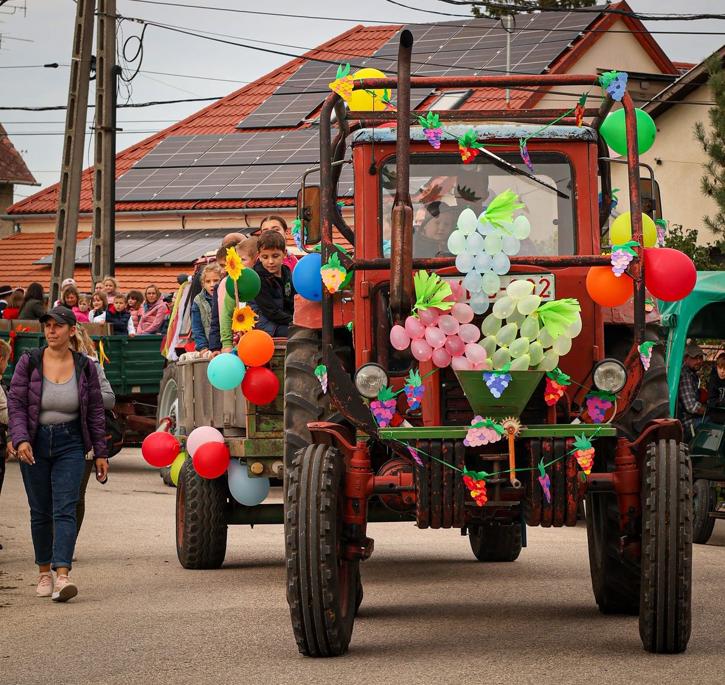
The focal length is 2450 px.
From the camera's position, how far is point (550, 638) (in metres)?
13.4

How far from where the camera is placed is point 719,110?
3322 centimetres

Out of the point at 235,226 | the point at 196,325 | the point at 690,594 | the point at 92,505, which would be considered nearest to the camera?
the point at 690,594

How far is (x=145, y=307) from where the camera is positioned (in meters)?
38.6

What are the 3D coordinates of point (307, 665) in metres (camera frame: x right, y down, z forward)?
(-0.27, 1.61, 12.16)

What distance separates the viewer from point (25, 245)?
6610 cm

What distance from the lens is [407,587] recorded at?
702 inches

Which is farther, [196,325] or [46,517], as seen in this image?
[196,325]

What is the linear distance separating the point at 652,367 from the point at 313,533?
2.54 m

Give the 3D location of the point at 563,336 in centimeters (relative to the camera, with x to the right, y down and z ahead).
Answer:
(101, -3, 1236)

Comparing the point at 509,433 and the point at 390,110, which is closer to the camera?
the point at 509,433

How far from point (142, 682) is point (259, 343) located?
5.88m

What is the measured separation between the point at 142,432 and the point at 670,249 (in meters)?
23.8

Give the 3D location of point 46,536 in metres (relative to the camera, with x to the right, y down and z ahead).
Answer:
(-2.26, 1.39, 17.54)

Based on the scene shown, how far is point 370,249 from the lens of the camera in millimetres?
13704

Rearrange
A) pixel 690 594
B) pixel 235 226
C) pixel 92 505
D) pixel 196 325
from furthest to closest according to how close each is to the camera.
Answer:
1. pixel 235 226
2. pixel 92 505
3. pixel 196 325
4. pixel 690 594

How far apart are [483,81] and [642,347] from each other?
5.49 ft

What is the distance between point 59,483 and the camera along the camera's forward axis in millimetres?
17137

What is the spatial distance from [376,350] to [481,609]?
2.83 m

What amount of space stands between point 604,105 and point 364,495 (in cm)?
268

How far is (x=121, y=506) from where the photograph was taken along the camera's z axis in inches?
1122

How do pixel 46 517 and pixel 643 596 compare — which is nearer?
pixel 643 596

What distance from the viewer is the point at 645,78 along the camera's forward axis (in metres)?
56.1
